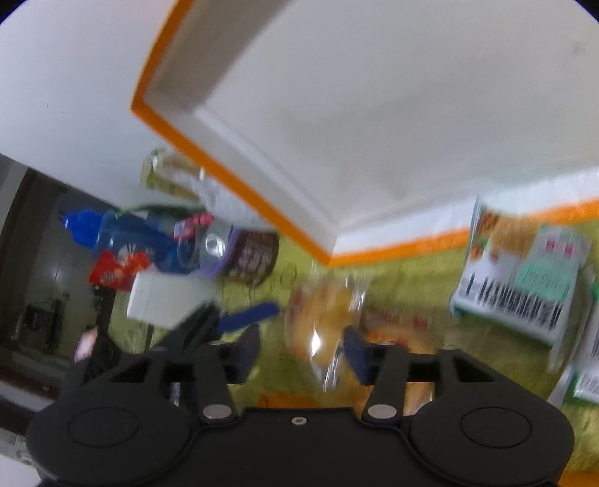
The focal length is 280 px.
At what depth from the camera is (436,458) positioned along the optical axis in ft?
0.129

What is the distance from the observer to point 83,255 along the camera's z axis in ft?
11.271

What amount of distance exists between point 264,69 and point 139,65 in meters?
0.185

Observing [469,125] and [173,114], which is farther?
[173,114]

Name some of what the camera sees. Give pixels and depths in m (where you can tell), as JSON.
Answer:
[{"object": "white box", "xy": [165, 300], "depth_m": 0.435}, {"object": "brown tub", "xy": [251, 259], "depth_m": 0.381}, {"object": "blue bottle", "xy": [97, 232], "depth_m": 0.457}, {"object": "clear-wrapped pastry", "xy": [326, 318]}, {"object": "red packet", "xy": [116, 272], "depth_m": 0.514}]

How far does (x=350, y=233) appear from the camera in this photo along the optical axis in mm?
298

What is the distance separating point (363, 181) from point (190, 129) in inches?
6.44

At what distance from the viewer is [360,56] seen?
0.143 meters

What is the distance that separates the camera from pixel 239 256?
0.370 m

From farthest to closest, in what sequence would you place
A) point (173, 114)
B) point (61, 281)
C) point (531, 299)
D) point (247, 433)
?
point (61, 281) → point (173, 114) → point (531, 299) → point (247, 433)

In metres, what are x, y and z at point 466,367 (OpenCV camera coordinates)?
(0.052, 0.033, 0.072)

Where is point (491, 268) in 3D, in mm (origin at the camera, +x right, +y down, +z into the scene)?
(126, 3, 153)

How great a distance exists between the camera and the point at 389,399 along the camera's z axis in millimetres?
61

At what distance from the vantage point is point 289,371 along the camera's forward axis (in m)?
0.299

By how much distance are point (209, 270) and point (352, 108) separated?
0.285 m

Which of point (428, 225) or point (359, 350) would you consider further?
point (428, 225)

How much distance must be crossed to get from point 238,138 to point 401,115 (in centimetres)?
14.4

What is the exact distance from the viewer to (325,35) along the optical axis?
136 millimetres
